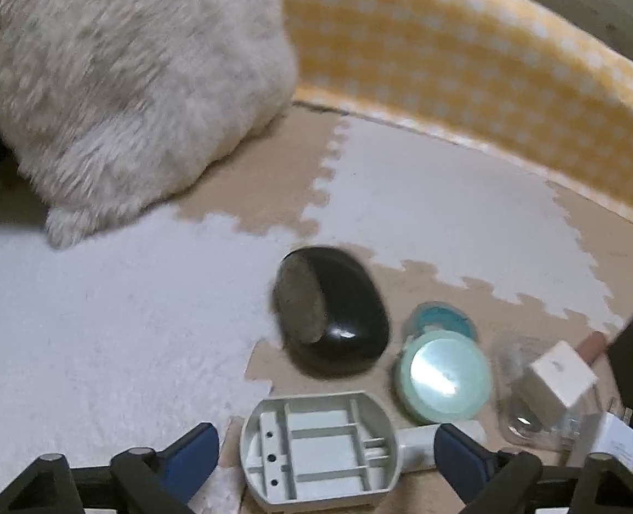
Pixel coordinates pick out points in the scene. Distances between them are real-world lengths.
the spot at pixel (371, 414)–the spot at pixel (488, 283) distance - 168 mm.
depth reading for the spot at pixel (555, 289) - 300 mm.
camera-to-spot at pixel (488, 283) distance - 285 mm.
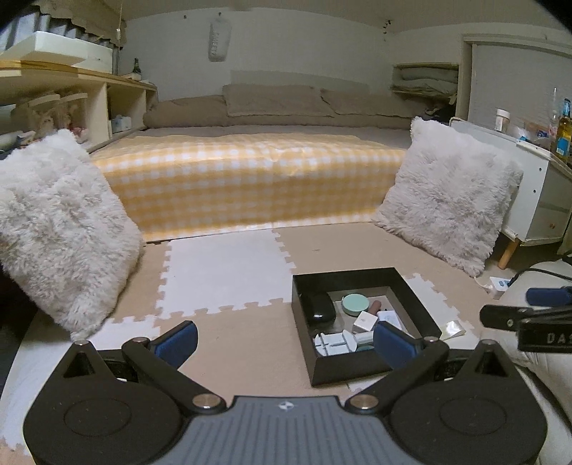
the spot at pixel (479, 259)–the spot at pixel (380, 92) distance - 2033 mm.
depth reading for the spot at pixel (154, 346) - 96 mm.
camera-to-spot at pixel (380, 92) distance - 1917 mm.
